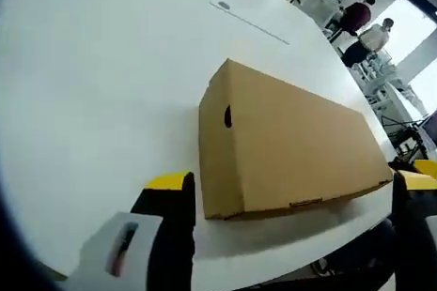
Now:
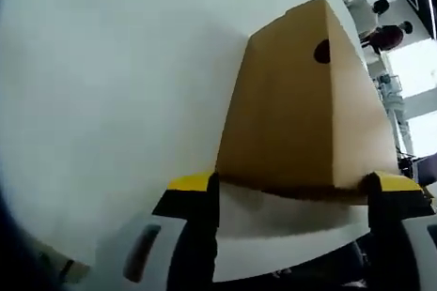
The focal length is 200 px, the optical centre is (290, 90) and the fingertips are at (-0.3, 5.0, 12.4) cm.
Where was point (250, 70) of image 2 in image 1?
[204, 134]
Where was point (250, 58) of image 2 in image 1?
[202, 123]
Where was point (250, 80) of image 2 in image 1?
[205, 144]
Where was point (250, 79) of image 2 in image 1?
[205, 143]
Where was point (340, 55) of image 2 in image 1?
[248, 110]
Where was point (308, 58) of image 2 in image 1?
[222, 124]
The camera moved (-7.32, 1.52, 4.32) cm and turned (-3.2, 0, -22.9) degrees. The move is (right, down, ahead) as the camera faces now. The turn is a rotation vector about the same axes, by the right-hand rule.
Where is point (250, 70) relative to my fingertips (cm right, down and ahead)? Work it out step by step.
Match in image 1: (204, 134)
Lens distortion: too large to triangulate
Depth ≈ 17.2 cm
Right of the camera = (x - centre x) · depth / focal length = (250 - 290) · 17.2 / 200 = -3.4 cm
Down from the camera = (y - centre y) · depth / focal length = (70 - 90) · 17.2 / 200 = -1.7 cm
Offset = (right, down, depth) - fingertips = (-3.4, -1.7, 17.2) - (-0.3, 5.0, 12.4) = (-3.1, -6.7, 4.8) cm
Is that point where the fingertips would close? no
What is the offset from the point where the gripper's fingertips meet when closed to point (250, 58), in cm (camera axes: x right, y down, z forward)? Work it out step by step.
Match in image 1: (202, 123)
Lens distortion: too large to triangulate
Depth ≈ 18.4 cm
Right of the camera = (x - centre x) · depth / focal length = (250 - 290) · 18.4 / 200 = -3.7 cm
Down from the camera = (y - centre y) · depth / focal length = (58 - 90) · 18.4 / 200 = -2.9 cm
Offset = (right, down, depth) - fingertips = (-3.7, -2.9, 18.4) - (-0.3, 5.0, 12.4) = (-3.4, -7.9, 6.0) cm
Is that point where the fingertips would close? no
